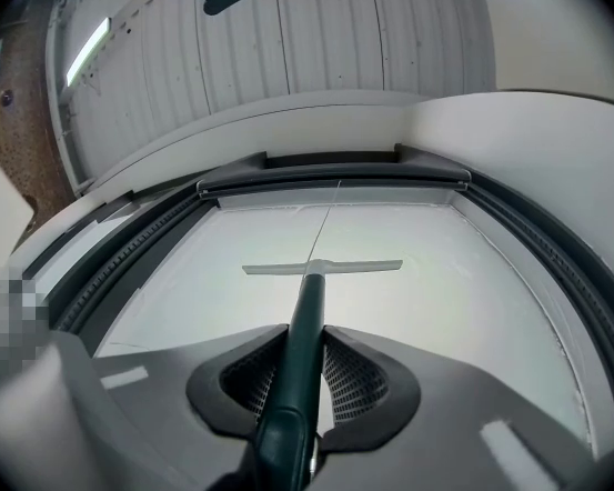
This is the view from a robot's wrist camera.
| more distant: the point at x=439, y=280 or the point at x=190, y=218 | The point at x=190, y=218. |
| the point at x=211, y=141 observed depth | 105.2 cm. |
| range the point at x=190, y=218 to the point at x=381, y=170 | 51.6 cm. |
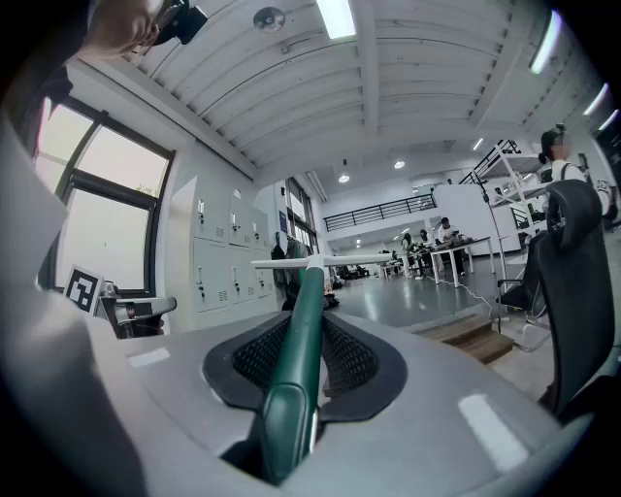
| more distant: the point at x=353, y=181 or the point at x=284, y=288 | The point at x=353, y=181. |
| the point at x=373, y=202 observed depth | 494.0 cm. |
| range the point at x=353, y=181 to the point at x=294, y=317 | 550.4 cm. |
